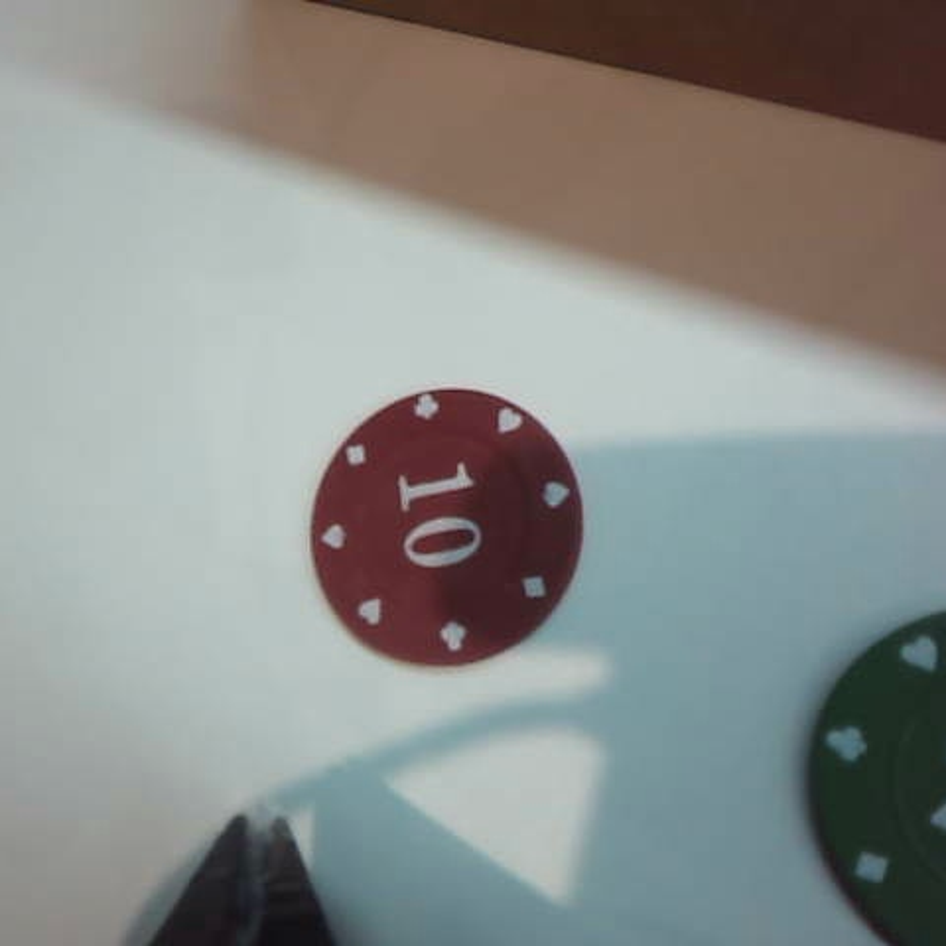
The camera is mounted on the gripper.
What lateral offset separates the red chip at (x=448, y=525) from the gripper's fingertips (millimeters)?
Just about 23 millimeters to the right.
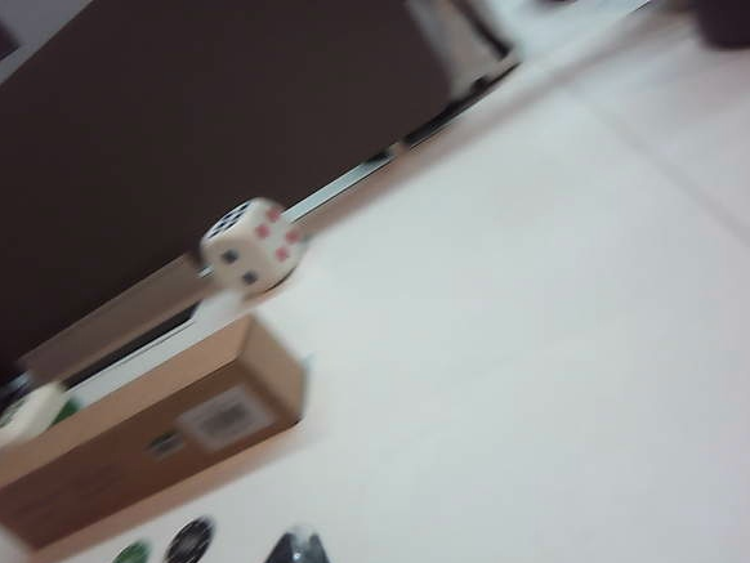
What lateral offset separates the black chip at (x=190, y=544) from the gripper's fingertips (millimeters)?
Just about 101 millimeters to the left.
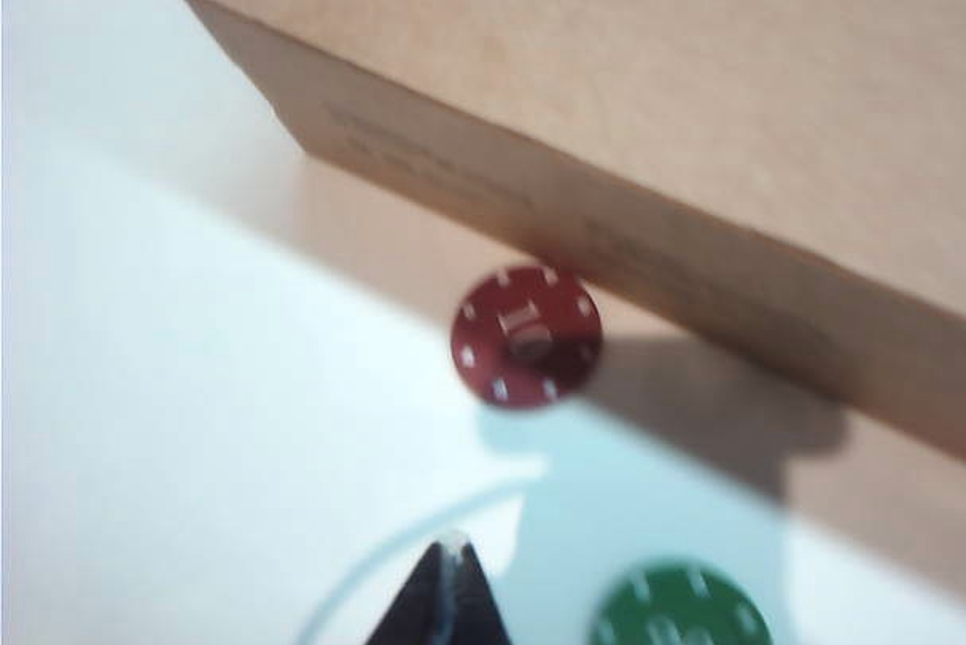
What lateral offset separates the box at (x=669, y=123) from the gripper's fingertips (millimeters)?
Just about 34 millimeters to the right.
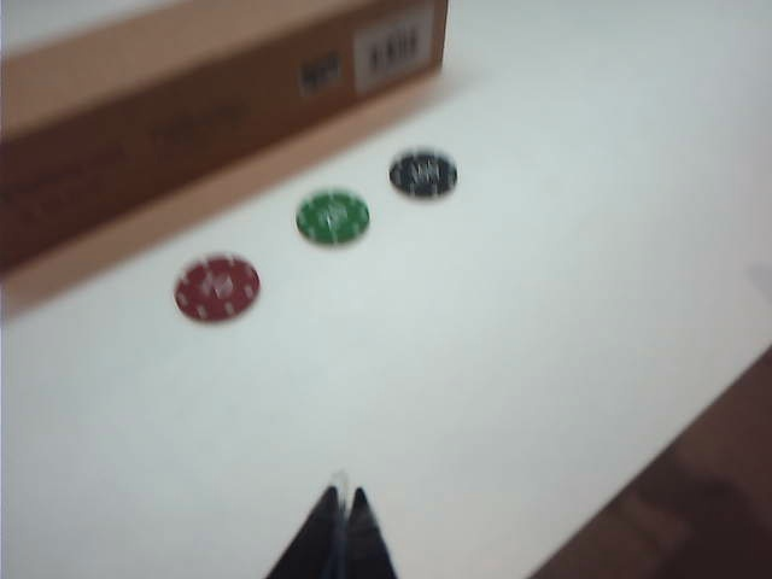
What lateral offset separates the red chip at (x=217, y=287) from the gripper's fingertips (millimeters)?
Just about 77 millimeters to the left.
